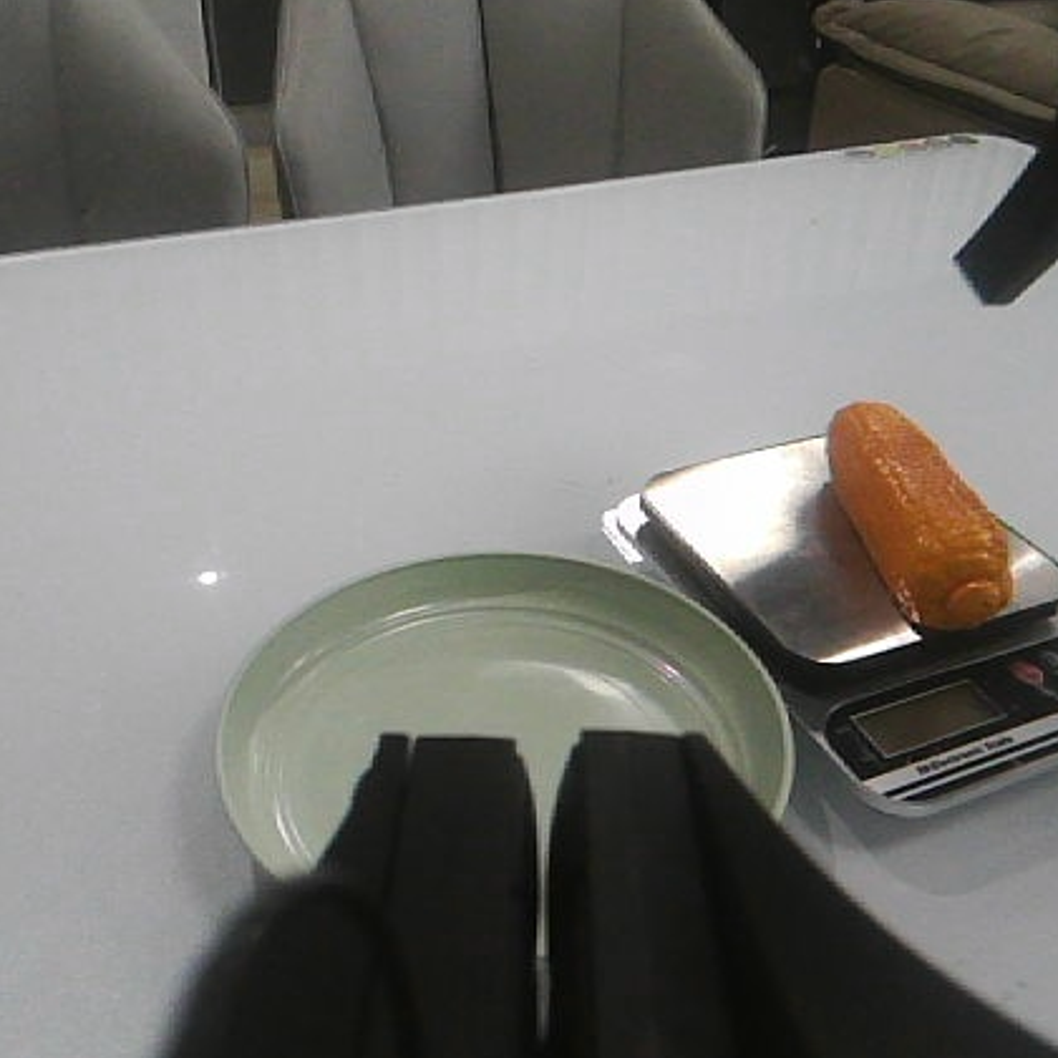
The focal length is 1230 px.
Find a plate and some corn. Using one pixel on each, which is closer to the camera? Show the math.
Plate: at (530, 648), depth ≈ 49.6 cm
Corn: at (938, 547), depth ≈ 44.6 cm
Comparison: 44.6 < 49.6
Answer: corn
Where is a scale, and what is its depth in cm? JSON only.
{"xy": [928, 719], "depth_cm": 44.6}
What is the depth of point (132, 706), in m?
0.47
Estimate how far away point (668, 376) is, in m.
0.71
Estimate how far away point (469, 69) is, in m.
1.20
